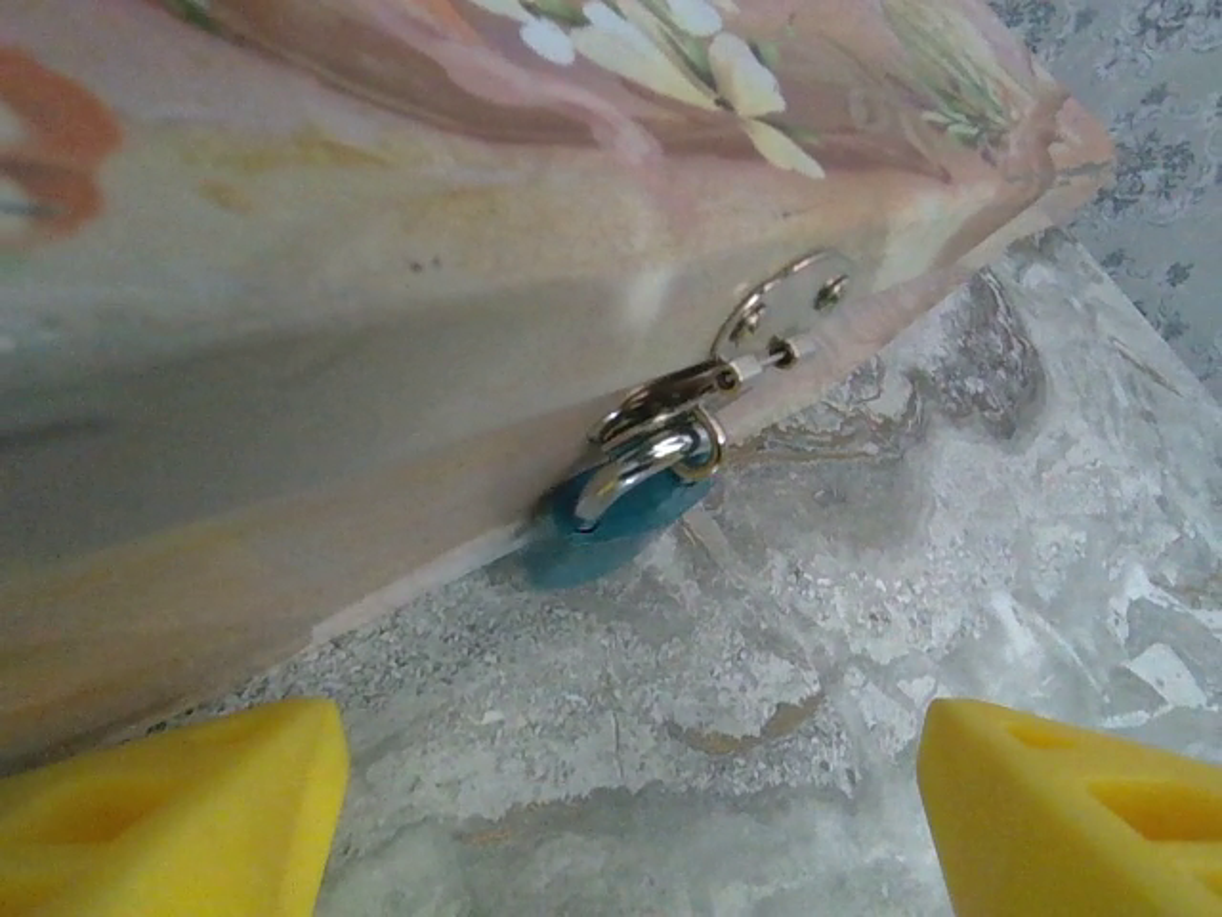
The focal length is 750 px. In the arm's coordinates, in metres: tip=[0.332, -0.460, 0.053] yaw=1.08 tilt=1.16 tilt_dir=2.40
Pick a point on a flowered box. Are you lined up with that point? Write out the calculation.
Flowered box: pixel (287, 287)
Where the gripper would land if lowered straight down: (528, 793)
Gap right in the picture ≈ -0.051 m
Gap up in the picture ≈ 0.004 m
Picture right, in the arm's axes = (cos(yaw), sin(yaw)) = (cos(1.08), sin(1.08)) = (0.471, 0.882)
Picture up, in the arm's axes = (-sin(yaw), cos(yaw)) = (-0.882, 0.471)
Move = gap right × picture right + gap up × picture up = -0.051 × (0.471, 0.882) + 0.004 × (-0.882, 0.471) = (-0.028, -0.043) m
New position = tip + move = (0.332, -0.460) + (-0.028, -0.043) = (0.304, -0.503) m
Distance to move = √((-0.028)² + (-0.043)²) = 0.051 m
Lined up (within 0.02 m)? 0.051 ≥ 0.02, so no
